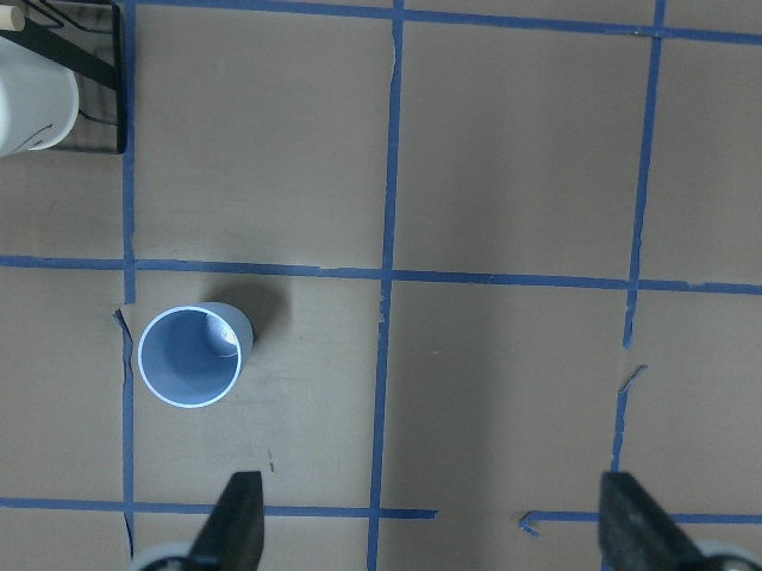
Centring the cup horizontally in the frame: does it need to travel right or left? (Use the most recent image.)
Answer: Right
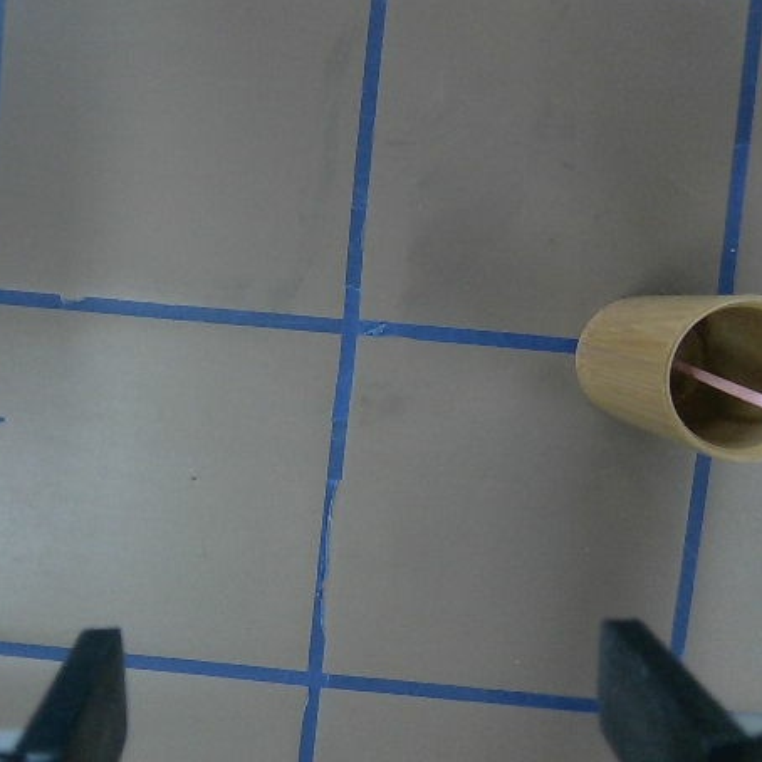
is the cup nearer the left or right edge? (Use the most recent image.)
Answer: Right
